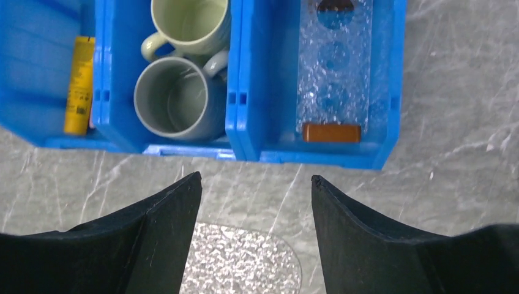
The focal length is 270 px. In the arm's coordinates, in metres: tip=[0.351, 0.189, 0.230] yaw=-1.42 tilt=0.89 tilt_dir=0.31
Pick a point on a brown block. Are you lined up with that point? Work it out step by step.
Brown block: at (330, 133)
Going straight down, the gripper lands at: (288, 161)
Error right in the picture: about 0.048 m
Error up in the picture: about 0.031 m
Picture right, in the arm's axes = (cos(yaw), sin(yaw)) = (cos(-1.42), sin(-1.42)) = (0.150, -0.989)
Picture up, in the arm's axes = (-sin(yaw), cos(yaw)) = (0.989, 0.150)
Move = error right * picture right + error up * picture up = 0.048 * (0.150, -0.989) + 0.031 * (0.989, 0.150) = (0.038, -0.043) m
Target = tip + move = (0.351, 0.189) + (0.038, -0.043) = (0.389, 0.146) m
Distance to move = sqrt(0.038^2 + (-0.043)^2) = 0.057 m
Lined up (within 0.02 m)? 0.057 >= 0.02, so no
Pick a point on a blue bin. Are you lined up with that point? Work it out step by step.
Blue bin: at (42, 24)
Going straight down, the gripper lands at: (288, 161)
Error right in the picture: about -0.334 m
Error up in the picture: about 0.186 m
Picture right, in the arm's axes = (cos(yaw), sin(yaw)) = (cos(-1.42), sin(-1.42)) = (0.150, -0.989)
Picture up, in the arm's axes = (-sin(yaw), cos(yaw)) = (0.989, 0.150)
Move = error right * picture right + error up * picture up = -0.334 * (0.150, -0.989) + 0.186 * (0.989, 0.150) = (0.134, 0.358) m
Target = tip + move = (0.351, 0.189) + (0.134, 0.358) = (0.485, 0.547) m
Distance to move = sqrt(0.134^2 + 0.358^2) = 0.382 m
Lined up (within 0.02 m)? 0.382 >= 0.02, so no
